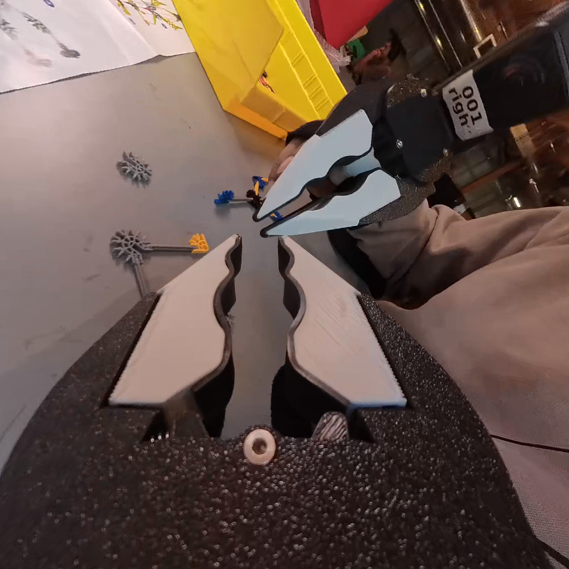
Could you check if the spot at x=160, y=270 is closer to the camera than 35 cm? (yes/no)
Yes.
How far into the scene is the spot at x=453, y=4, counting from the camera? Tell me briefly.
The range from the camera to the spot at x=453, y=4 is 448 cm.
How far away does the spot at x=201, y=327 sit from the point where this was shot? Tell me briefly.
The distance from the camera to the spot at x=201, y=327 is 8 cm.
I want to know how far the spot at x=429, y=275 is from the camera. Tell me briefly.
The distance between the lens and the spot at x=429, y=275 is 40 cm.
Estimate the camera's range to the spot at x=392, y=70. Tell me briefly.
The estimated depth of the spot at x=392, y=70 from the camera is 472 cm.
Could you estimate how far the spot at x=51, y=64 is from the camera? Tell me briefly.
The range from the camera to the spot at x=51, y=64 is 16 cm.
